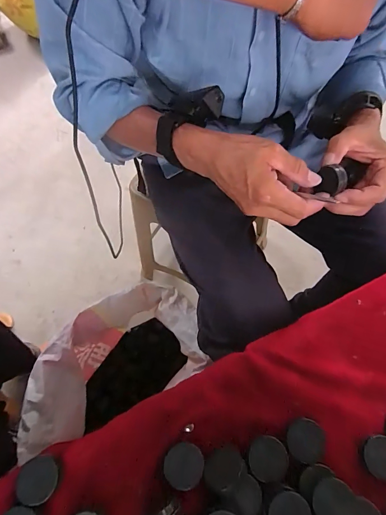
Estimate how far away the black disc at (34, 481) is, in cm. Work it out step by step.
Opposite edges: (37, 456), (37, 506)
Physical size ≈ 4.1 cm
Size in the image = 506 − 456 = 50 px
Focal length ≈ 310 px
Depth = focal length × physical size ÷ size in the image = 310 × 4.1 ÷ 50 = 25.4 cm
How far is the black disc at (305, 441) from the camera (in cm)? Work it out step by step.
Opposite edges: (305, 417), (305, 465)
Physical size ≈ 4.0 cm
Size in the image = 465 − 417 = 48 px
Depth = focal length × physical size ÷ size in the image = 310 × 4.0 ÷ 48 = 25.8 cm
